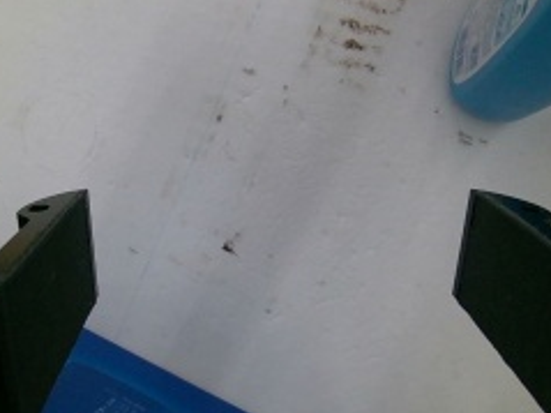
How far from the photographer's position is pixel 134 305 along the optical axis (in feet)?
0.963

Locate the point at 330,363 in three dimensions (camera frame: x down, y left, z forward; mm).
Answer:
(89, -31, 286)

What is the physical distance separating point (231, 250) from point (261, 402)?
0.293 ft

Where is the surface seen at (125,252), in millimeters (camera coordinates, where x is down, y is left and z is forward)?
(28, 90, 295)

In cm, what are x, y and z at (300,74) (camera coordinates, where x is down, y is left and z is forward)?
(-7.5, -1.4, 29.0)

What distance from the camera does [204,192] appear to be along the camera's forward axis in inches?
11.51

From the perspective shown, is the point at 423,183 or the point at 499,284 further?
the point at 423,183

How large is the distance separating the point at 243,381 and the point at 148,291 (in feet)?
0.250

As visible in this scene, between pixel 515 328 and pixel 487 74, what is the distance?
0.170m

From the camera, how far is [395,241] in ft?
0.936

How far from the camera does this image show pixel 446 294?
0.283m

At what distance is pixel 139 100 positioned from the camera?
296 mm

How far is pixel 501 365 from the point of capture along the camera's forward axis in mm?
281

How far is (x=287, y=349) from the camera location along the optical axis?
28.8 cm

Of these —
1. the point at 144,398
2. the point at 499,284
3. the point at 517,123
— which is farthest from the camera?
the point at 517,123

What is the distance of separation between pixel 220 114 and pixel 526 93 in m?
0.156

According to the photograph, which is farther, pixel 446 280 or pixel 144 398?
pixel 446 280

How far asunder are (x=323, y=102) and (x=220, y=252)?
105 millimetres

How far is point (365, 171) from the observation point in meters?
0.287

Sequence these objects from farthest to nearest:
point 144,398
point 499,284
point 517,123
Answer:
1. point 517,123
2. point 144,398
3. point 499,284

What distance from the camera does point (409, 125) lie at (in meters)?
0.286

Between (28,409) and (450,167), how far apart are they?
25.5cm

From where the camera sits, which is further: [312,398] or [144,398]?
[312,398]
